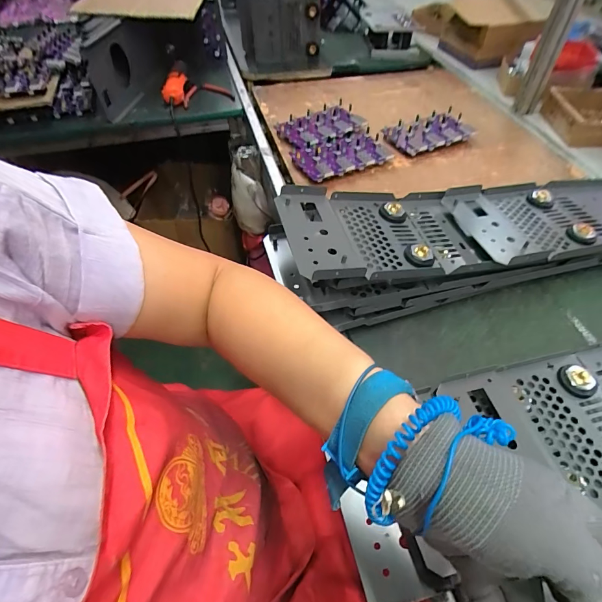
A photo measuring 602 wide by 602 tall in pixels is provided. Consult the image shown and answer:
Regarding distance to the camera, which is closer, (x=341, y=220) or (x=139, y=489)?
(x=139, y=489)

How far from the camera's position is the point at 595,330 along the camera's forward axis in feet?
1.61

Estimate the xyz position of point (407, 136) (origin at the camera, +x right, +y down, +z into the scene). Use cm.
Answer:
(23.0, -34.8, 79.2)

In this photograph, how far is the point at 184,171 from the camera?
1456 mm

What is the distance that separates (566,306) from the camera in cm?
50.7

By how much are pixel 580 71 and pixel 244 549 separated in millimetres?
1157

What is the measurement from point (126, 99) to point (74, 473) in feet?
3.36

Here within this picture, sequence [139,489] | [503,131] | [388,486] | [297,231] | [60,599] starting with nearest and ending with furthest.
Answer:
1. [388,486]
2. [60,599]
3. [139,489]
4. [297,231]
5. [503,131]

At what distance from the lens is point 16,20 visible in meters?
1.37

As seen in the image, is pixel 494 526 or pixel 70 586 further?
pixel 70 586

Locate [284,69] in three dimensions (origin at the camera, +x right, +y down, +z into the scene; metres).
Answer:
(-0.038, -0.614, 1.019)

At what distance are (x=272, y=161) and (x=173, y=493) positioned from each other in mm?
682

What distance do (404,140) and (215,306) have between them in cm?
68.2

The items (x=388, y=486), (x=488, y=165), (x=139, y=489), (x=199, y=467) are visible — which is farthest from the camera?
(x=488, y=165)

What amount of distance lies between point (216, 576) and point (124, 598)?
0.276ft

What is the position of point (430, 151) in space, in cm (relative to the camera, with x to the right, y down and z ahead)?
(27.3, -31.1, 77.4)

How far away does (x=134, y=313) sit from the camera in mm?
258

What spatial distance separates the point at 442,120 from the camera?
819 millimetres

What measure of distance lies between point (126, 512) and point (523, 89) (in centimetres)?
110.0

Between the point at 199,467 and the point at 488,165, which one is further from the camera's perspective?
the point at 488,165

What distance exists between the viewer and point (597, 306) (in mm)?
507

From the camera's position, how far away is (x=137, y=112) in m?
0.95

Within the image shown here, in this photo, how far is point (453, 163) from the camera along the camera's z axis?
29.57 inches
